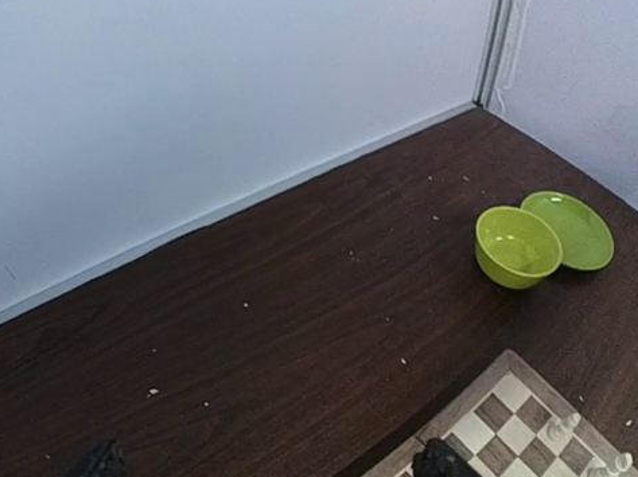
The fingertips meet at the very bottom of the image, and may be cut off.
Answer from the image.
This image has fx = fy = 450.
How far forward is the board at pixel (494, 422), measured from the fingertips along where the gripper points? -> Around 18.9 centimeters forward.
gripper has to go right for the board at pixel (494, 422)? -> yep
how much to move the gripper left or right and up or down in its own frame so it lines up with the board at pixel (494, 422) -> Go 20.4 centimeters right and 21.8 centimeters down.
